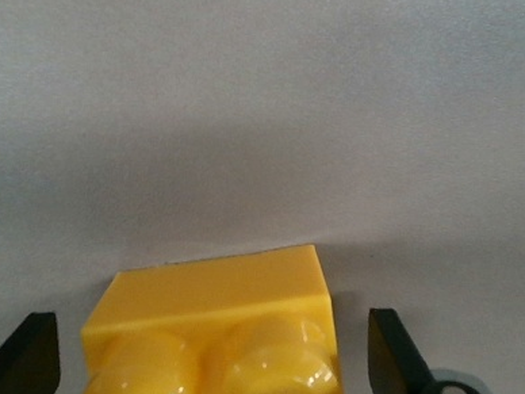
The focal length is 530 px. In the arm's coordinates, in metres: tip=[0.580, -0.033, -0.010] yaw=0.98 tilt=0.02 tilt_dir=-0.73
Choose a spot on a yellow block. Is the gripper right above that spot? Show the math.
Yellow block: at (204, 345)
Where the gripper would land: (216, 320)
Offset right in the image ~ 0.000 m
Offset up in the image ~ 0.011 m, ignoring height (the point only appears below the landing spot because of the viewpoint)
Image right, in the arm's axes = (cos(yaw), sin(yaw)) = (cos(0.98), sin(0.98)) = (0.557, 0.830)
Image up, in the arm's axes = (-sin(yaw), cos(yaw)) = (-0.830, 0.557)
Move = offset right * image right + offset up * image up = 0.000 * (0.557, 0.830) + 0.011 * (-0.830, 0.557) = (-0.009, 0.006) m
New position = tip + move = (0.580, -0.033) + (-0.009, 0.006) = (0.571, -0.027) m
Distance to move = sqrt((-0.009)**2 + 0.006**2) = 0.011 m
Lined up (within 0.02 m)? 0.011 < 0.02, so yes
